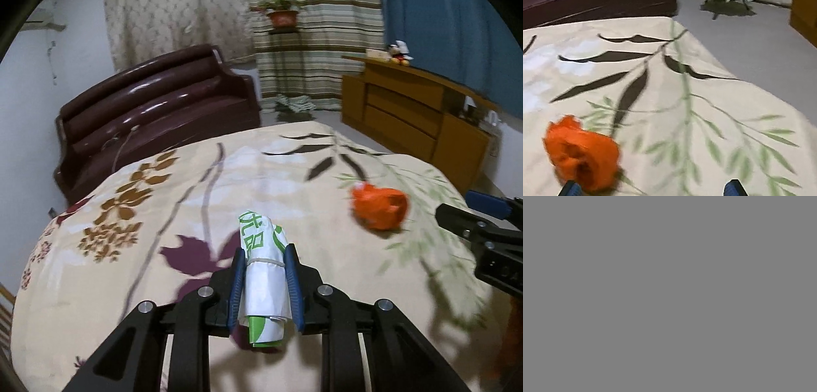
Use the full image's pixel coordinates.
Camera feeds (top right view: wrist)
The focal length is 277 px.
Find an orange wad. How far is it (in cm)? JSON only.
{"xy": [584, 157], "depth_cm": 16.1}
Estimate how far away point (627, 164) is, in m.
0.20
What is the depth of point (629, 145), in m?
0.21
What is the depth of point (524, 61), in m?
0.35
